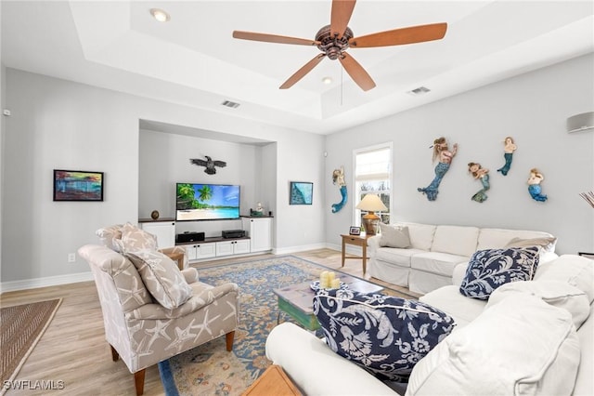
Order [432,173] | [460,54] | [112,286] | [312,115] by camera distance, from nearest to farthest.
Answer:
[112,286], [460,54], [432,173], [312,115]

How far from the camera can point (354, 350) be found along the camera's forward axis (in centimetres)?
88

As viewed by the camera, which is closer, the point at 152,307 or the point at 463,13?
the point at 152,307

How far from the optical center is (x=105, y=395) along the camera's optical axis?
1.59 m

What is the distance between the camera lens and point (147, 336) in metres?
1.55

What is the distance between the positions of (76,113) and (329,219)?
16.9ft

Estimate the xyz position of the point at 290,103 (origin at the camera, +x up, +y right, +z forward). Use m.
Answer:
(1.76, -0.11, 4.76)

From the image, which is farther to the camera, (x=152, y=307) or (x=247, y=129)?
(x=247, y=129)

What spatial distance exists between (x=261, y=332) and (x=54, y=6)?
353 centimetres

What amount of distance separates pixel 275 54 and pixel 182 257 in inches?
119

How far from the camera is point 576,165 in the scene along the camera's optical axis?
9.54ft

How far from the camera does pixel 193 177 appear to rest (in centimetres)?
536

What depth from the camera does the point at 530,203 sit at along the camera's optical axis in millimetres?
3230

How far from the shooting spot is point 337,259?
17.0ft

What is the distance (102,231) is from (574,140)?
5174 millimetres

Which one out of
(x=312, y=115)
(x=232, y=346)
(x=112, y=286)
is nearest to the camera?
(x=112, y=286)

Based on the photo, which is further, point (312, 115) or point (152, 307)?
point (312, 115)

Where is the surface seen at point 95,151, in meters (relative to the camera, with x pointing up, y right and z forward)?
(0.69, -3.03, 3.82)

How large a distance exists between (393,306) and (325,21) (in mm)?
3166

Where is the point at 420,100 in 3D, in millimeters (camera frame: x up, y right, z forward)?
(1616, 2065, 4242)

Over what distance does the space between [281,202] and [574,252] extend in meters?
4.55

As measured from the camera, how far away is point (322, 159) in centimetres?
650

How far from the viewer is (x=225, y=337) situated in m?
2.26
